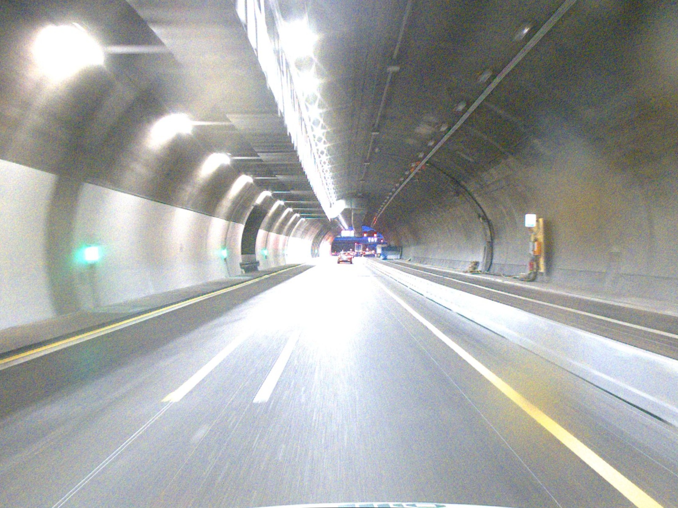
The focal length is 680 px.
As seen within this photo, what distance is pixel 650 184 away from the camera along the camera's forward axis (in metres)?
22.0

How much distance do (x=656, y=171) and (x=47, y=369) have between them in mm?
18853

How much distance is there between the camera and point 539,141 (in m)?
28.2

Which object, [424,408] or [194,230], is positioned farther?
[194,230]

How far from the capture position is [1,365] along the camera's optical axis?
9.11 metres

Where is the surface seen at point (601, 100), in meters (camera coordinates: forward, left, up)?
(20.99, -8.14, 4.54)

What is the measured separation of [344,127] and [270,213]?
17.0 m

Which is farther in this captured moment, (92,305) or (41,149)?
(92,305)

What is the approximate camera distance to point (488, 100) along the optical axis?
90.3ft

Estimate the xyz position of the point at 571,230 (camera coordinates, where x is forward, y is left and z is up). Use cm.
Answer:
(3067, -1052, 102)

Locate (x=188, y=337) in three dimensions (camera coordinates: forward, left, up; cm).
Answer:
(1220, 266, -141)

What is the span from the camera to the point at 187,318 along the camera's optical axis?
609 inches

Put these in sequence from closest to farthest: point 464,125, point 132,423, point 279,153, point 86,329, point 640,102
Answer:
point 132,423, point 86,329, point 640,102, point 279,153, point 464,125

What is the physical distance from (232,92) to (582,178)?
16.1 metres

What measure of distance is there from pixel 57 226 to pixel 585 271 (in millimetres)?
21463

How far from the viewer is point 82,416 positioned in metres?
6.39

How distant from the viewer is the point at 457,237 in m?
61.2

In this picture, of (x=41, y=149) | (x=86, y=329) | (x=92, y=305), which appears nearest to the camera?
(x=86, y=329)

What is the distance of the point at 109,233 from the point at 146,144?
2.56m

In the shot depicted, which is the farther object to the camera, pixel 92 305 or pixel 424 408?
pixel 92 305

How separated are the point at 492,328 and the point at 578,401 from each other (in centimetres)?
657

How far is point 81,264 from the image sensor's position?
17050mm

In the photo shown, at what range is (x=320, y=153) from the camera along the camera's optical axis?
4379 centimetres
